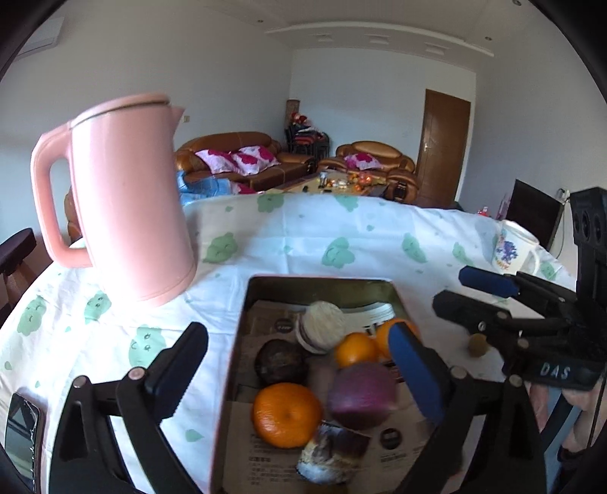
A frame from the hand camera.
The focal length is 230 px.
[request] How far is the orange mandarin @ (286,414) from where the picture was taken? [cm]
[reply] 11.8 centimetres
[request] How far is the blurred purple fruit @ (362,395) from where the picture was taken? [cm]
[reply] 10.8 centimetres
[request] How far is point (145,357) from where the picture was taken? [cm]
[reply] 17.2 centimetres
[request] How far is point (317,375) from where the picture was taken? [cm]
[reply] 18.1 centimetres
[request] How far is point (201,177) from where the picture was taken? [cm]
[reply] 192.0 centimetres
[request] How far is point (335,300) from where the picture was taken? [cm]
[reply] 24.3 centimetres
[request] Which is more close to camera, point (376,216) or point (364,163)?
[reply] point (376,216)
